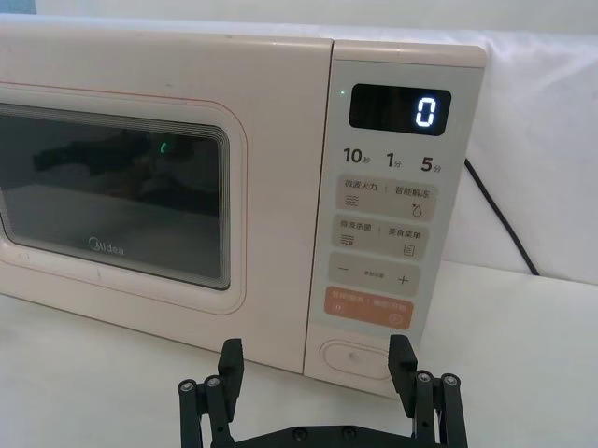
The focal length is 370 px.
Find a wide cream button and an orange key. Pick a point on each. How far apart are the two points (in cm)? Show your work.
Wide cream button: pixel (360, 354), depth ≈ 27.1 cm
Orange key: pixel (369, 308), depth ≈ 25.5 cm
Gap in the image plane ≈ 3.8 cm
Depth gap = 27.1 - 25.5 = 1.6 cm
Total distance = sqrt(gap in the image plane^2 + depth gap^2) = sqrt(3.8^2 + 1.6^2) = 4.1 cm
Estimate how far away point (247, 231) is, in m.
0.262
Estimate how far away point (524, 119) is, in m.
0.446
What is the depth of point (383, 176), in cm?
22.1
